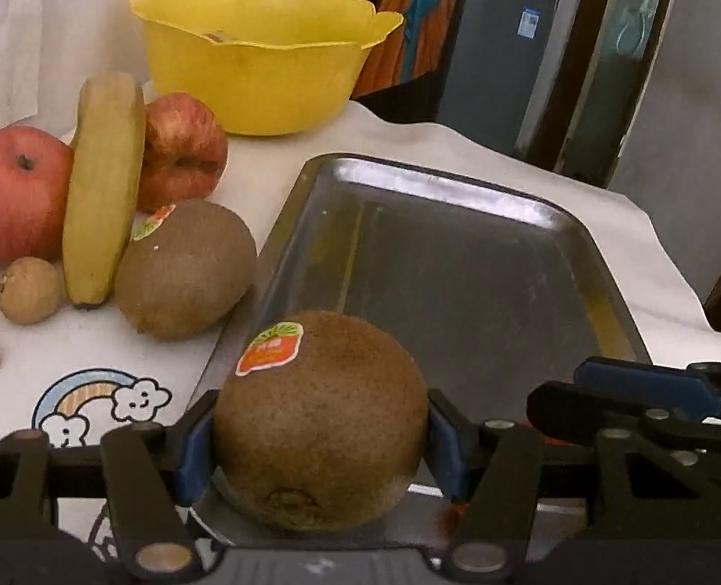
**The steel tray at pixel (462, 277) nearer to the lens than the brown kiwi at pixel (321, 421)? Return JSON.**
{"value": false}

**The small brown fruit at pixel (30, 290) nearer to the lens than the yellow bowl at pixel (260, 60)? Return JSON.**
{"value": true}

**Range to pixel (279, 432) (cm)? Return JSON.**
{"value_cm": 11.4}

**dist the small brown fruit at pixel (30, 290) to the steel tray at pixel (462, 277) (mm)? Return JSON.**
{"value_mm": 223}

